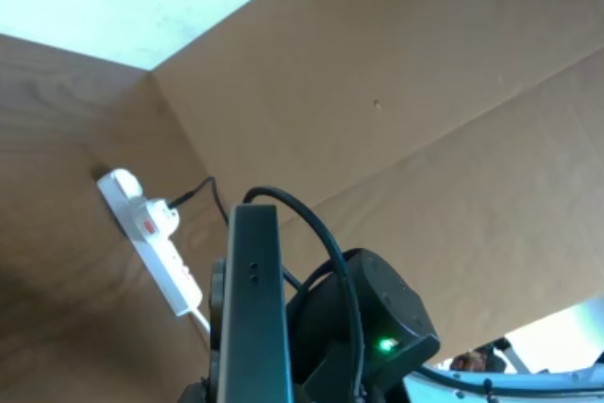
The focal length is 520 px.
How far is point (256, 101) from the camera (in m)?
1.035
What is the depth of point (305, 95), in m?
1.008
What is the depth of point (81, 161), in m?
0.666
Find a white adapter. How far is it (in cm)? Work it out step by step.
Position in the image: (147, 220)
Edges: (117, 169), (200, 300)
Apparent size = √((200 - 117)² + (300 - 169)²) = 155 px
Real size ≈ 21.0 cm
Depth = focal length × real size / apparent size = 520 × 21.0 / 155 = 70.5 cm
